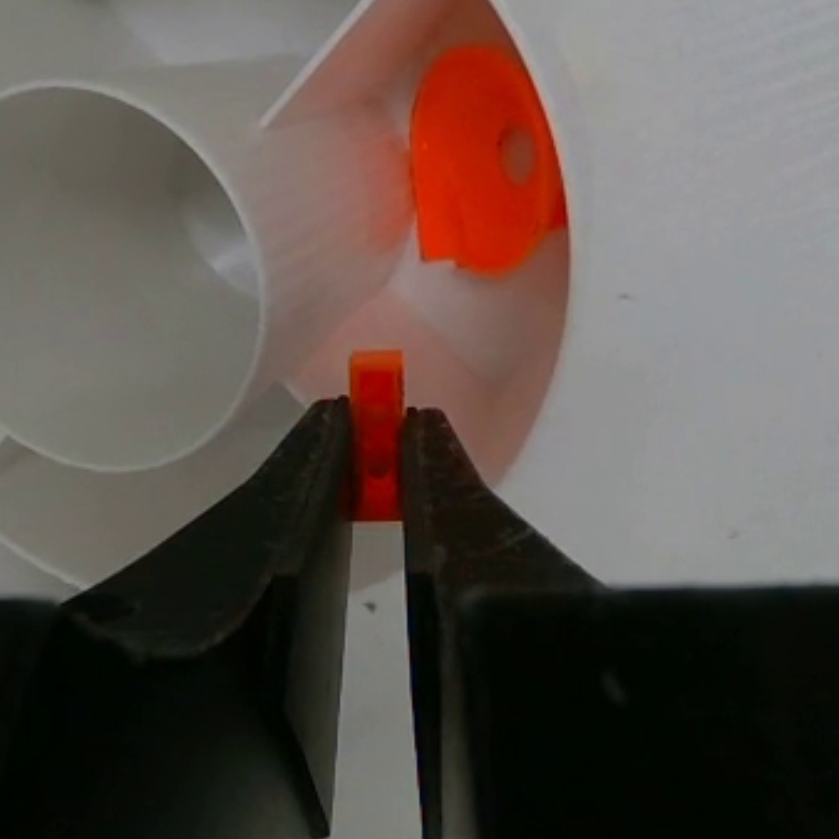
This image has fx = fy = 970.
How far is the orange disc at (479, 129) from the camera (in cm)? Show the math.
Physical size ≈ 4.9 cm
Endpoints: (469, 43), (498, 275)
Size in the image = √((498 - 469)² + (275 - 43)²) = 234 px
Depth = focal length × physical size / size in the image = 970 × 4.9 / 234 = 20.3 cm
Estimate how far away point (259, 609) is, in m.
0.07
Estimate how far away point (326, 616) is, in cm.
11.5
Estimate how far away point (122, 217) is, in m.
0.22
